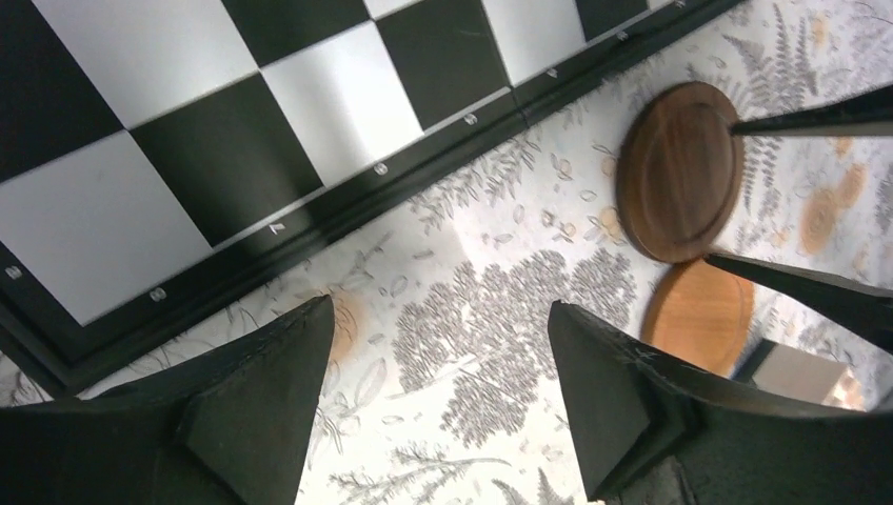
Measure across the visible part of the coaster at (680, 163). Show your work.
Actual size ~ 8.8 cm
Edges: (657, 260), (701, 83)
Size in pixels = sqrt((701 - 657)**2 + (260 - 83)**2) = 182 px
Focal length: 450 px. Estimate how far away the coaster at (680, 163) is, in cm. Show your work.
Depth = focal length * actual size / size in pixels = 450 * 8.8 / 182 = 21.8 cm
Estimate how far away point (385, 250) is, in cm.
16.9
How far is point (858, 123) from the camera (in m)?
0.170
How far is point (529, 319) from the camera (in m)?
0.207
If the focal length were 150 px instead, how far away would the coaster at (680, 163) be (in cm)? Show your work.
Depth = focal length * actual size / size in pixels = 150 * 8.8 / 182 = 7.3 cm
